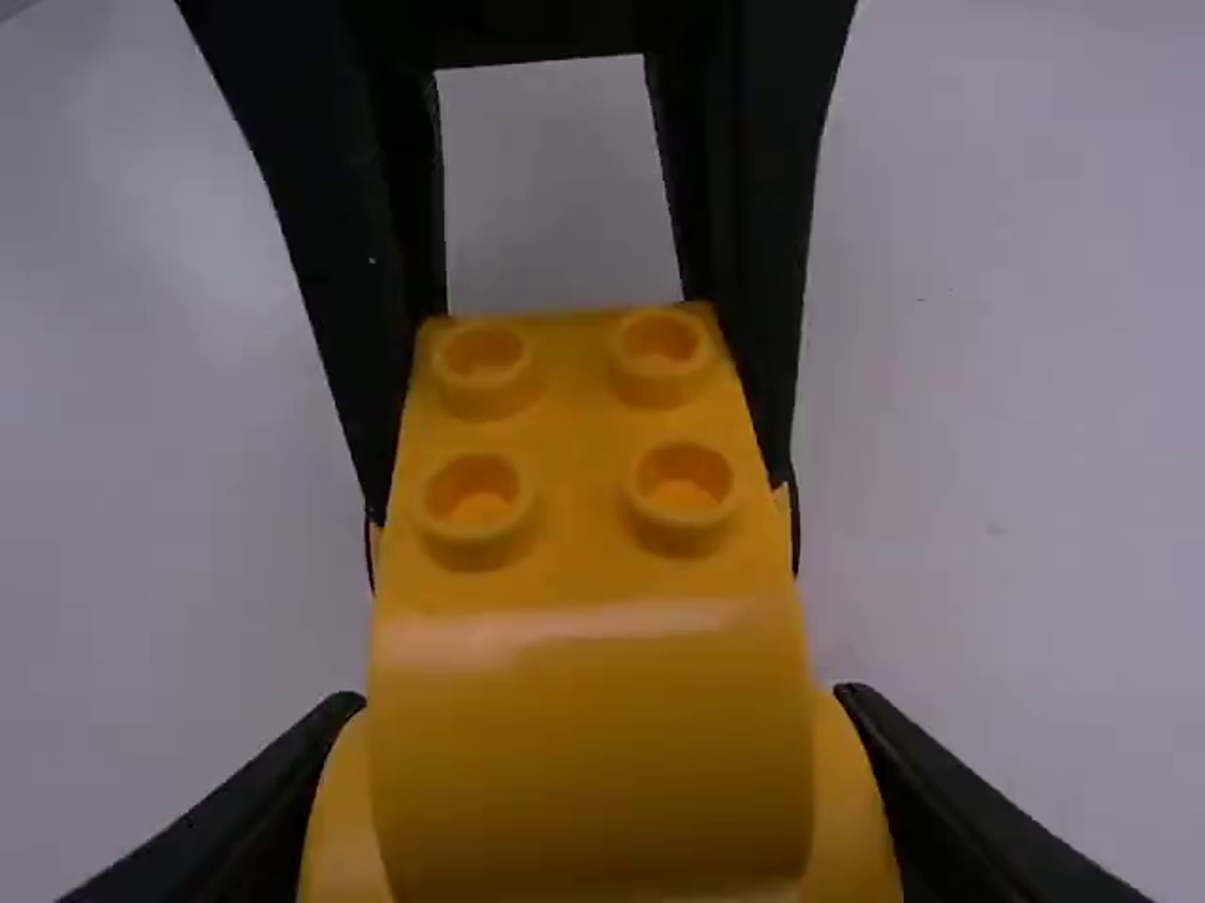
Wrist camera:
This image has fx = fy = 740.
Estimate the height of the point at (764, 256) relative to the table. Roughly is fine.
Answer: Approximately 6 cm
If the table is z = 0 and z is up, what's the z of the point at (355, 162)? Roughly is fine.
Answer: Approximately 7 cm
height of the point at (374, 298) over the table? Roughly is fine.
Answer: Approximately 6 cm
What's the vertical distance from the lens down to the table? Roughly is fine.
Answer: Approximately 11 cm
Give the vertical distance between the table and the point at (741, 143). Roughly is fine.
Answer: Approximately 7 cm
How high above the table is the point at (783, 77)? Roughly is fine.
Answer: Approximately 8 cm
